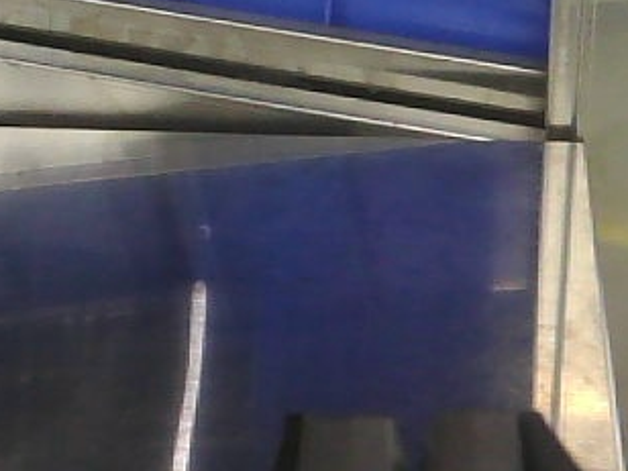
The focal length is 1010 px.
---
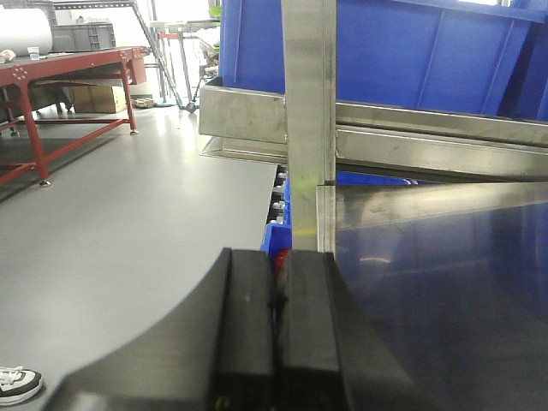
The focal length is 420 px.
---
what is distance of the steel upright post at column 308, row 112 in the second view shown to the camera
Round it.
I'd estimate 53 centimeters.

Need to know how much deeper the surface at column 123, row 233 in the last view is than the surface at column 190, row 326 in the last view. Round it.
224 centimeters, approximately.

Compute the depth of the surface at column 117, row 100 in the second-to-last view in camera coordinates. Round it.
Close to 60 centimeters.

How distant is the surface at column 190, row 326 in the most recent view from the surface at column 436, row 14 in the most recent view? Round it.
They're about 64 centimeters apart.

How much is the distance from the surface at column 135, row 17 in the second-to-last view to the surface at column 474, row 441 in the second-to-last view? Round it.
roughly 54 centimeters

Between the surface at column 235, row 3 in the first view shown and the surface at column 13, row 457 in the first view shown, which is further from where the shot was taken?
That's the surface at column 235, row 3 in the first view shown.

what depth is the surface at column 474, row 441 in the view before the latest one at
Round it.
About 11 centimeters from the camera.

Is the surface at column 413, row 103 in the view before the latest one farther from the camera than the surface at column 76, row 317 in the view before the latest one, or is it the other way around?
The surface at column 413, row 103 in the view before the latest one.

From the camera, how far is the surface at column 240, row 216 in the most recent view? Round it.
Its depth is about 253 centimeters.

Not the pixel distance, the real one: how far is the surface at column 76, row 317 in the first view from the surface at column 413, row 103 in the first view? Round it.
Close to 26 centimeters.

